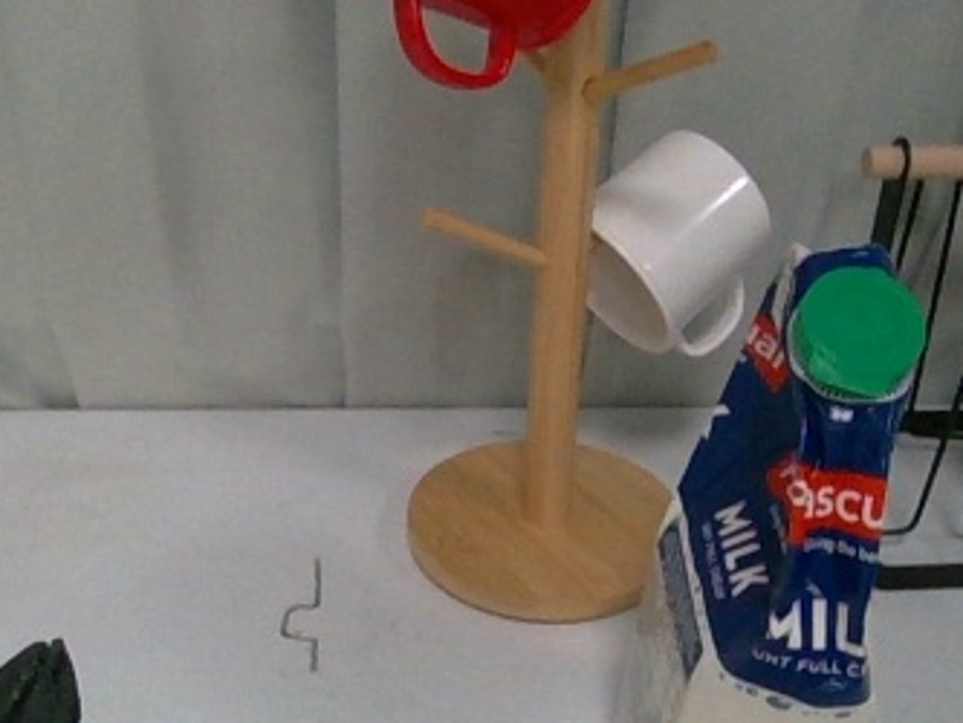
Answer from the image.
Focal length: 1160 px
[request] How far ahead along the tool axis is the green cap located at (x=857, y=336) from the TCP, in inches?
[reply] The forward offset of the green cap located at (x=857, y=336) from the gripper's fingertips along the tool axis is 6.5 inches.
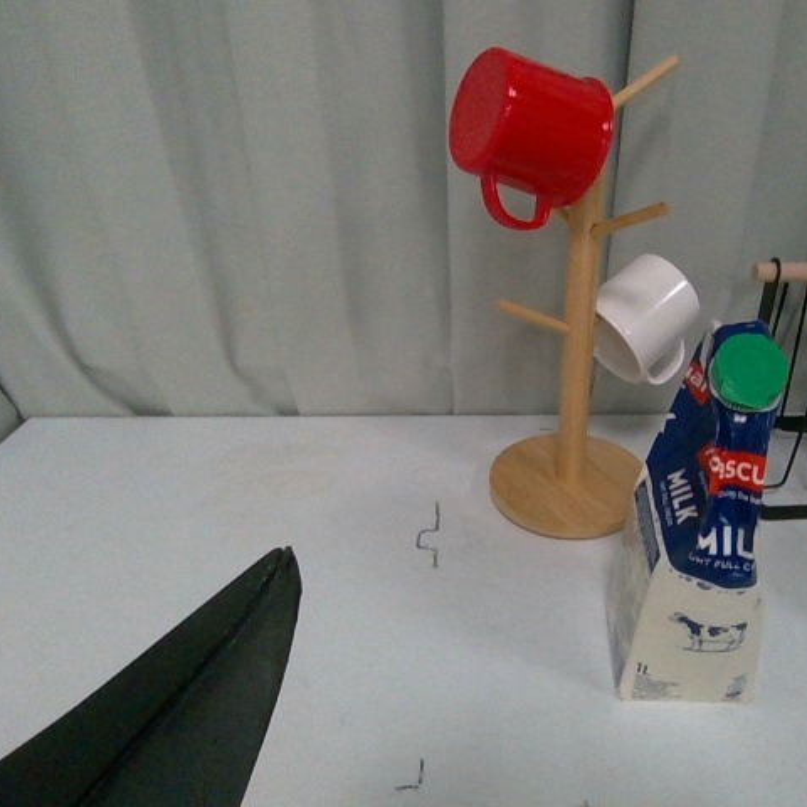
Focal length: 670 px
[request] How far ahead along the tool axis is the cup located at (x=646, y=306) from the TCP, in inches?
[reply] The forward offset of the cup located at (x=646, y=306) from the gripper's fingertips along the tool axis is 13.8 inches.
